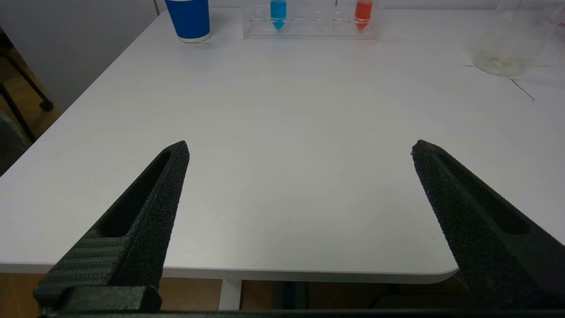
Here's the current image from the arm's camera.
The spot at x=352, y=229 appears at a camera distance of twenty-four centimetres.
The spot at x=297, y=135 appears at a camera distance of thirty-two centimetres.
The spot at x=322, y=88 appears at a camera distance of forty centimetres.
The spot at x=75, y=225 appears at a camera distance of twenty-four centimetres.
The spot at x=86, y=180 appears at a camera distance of twenty-eight centimetres.
